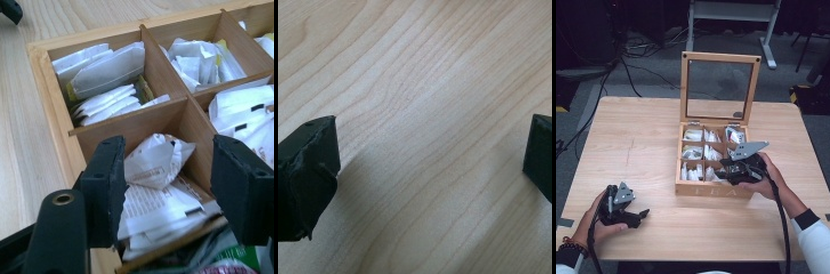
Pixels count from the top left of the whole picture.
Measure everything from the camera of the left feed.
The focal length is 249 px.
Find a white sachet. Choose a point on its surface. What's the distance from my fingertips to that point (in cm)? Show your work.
Where the fingertips would meet: pixel (167, 156), depth ≈ 11.2 cm
White sachet: pixel (158, 159), depth ≈ 13.8 cm
Ahead = object depth − fingertip depth = 13.8 − 11.2 = 2.6 cm
Right of the fingertips ≈ -0.3 cm
Down from the fingertips ≈ 0.4 cm
Total distance = √(ahead² + right² + down²) = √(2.6² + (-0.3)² + 0.4²) = 2.6 cm
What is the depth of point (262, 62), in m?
0.175
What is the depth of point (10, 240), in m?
0.061
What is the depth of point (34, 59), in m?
0.155
